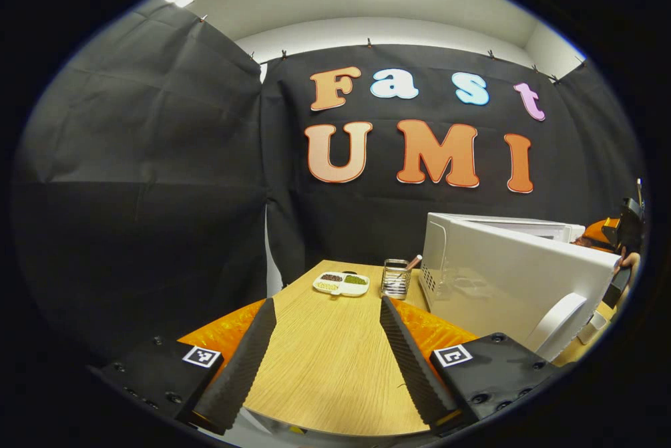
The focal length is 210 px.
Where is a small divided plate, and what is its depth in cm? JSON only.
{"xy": [329, 286], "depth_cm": 55.5}
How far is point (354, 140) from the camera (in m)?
0.878
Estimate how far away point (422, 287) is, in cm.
54.0
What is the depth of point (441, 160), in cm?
77.7
